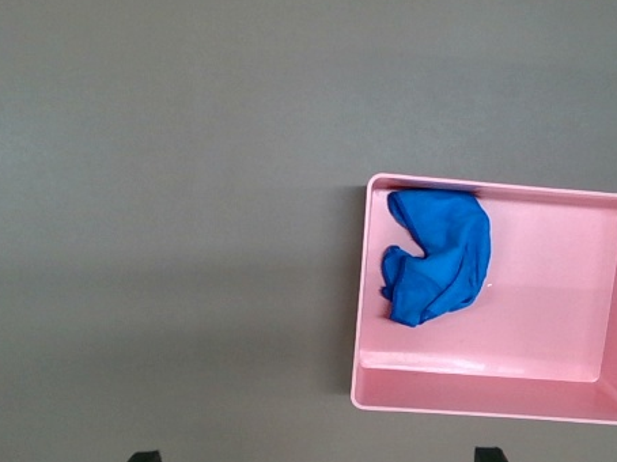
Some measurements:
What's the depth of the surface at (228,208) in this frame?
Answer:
62.5 cm
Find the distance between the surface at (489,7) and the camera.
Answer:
58.5 cm
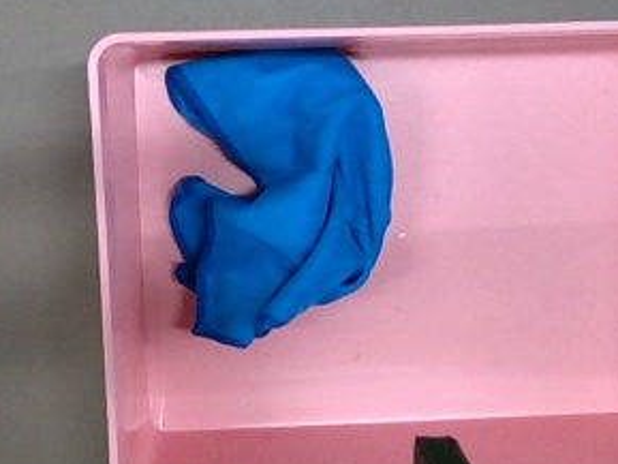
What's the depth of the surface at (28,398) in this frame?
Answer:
48.0 cm
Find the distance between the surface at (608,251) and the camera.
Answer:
49.9 cm
